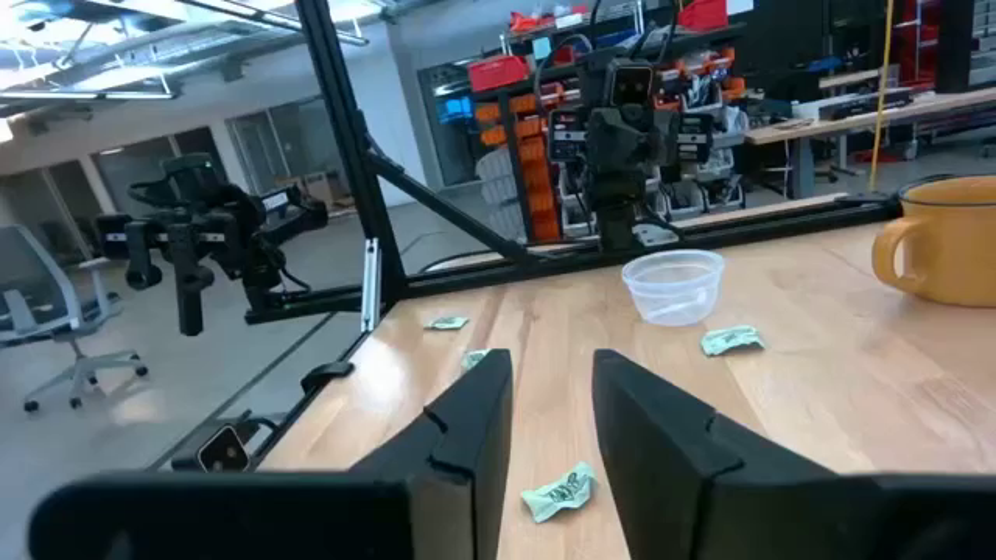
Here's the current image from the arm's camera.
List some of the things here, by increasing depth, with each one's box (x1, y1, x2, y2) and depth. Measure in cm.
1. orange mug: [873, 176, 996, 306], 41.9 cm
2. wooden workbench: [263, 226, 996, 560], 43.4 cm
3. clear plastic cup: [622, 250, 725, 327], 50.8 cm
4. wooden workbench: [745, 87, 996, 145], 195.1 cm
5. gray office chair: [0, 226, 148, 412], 242.0 cm
6. red storage bin: [468, 54, 531, 92], 242.7 cm

